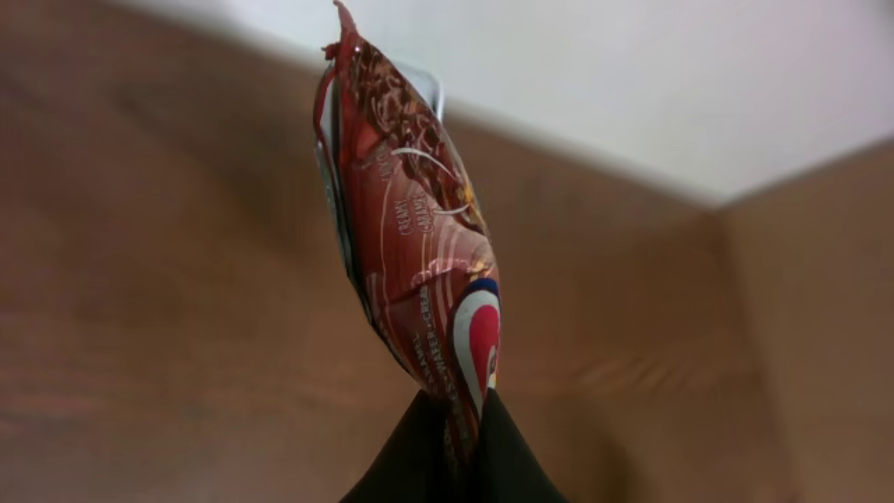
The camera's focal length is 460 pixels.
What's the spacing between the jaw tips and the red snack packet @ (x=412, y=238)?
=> 3.9 centimetres
